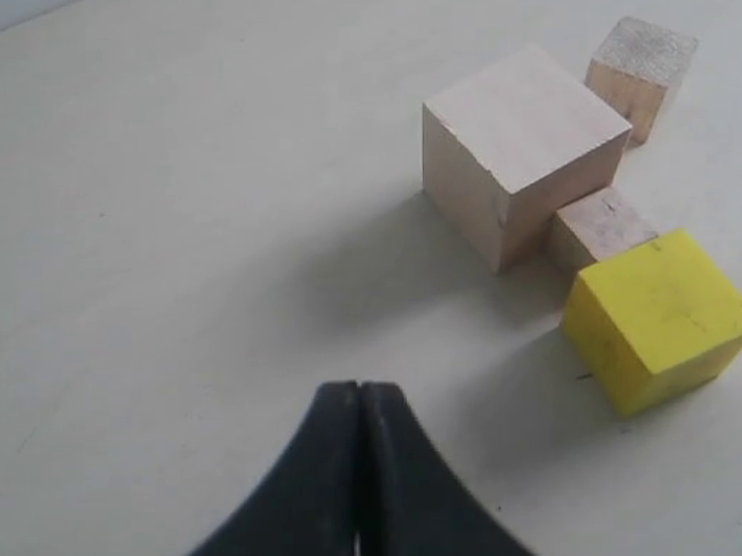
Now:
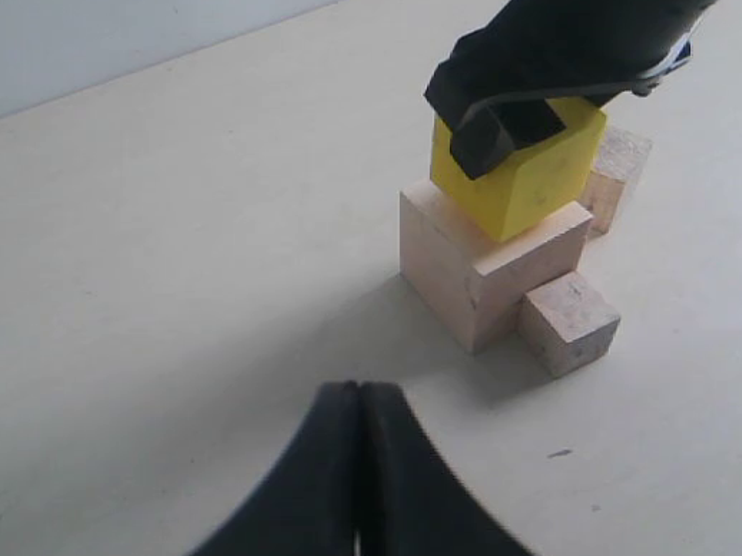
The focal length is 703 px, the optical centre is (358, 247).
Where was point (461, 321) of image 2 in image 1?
[487, 241]
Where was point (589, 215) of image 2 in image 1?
[627, 125]
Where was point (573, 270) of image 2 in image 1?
[608, 185]
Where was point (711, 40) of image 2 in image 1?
out of view
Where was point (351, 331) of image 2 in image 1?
[372, 252]
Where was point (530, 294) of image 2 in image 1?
[561, 211]
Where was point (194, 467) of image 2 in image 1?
[215, 390]
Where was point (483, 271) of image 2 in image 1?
[511, 189]
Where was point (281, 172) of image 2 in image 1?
[297, 84]
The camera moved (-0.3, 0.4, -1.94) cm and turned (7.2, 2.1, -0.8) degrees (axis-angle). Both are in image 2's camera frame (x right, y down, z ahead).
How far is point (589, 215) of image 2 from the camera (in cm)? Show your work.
Same point in image 1: (627, 125)
Lens distortion: small
Without the rotation = (627, 125) rotated by (-7.2, -2.1, 0.8) degrees = (596, 219)
Parallax in x = 596 − 589 = 7 px, too small to triangulate
Estimated depth ≈ 39.7 cm
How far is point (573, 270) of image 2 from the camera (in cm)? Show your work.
Same point in image 1: (608, 185)
Lens distortion: small
Without the rotation = (608, 185) rotated by (-7.2, -2.1, 0.8) degrees = (579, 277)
Parallax in y = 277 − 270 = 7 px, too small to triangulate
Estimated depth ≈ 43.1 cm
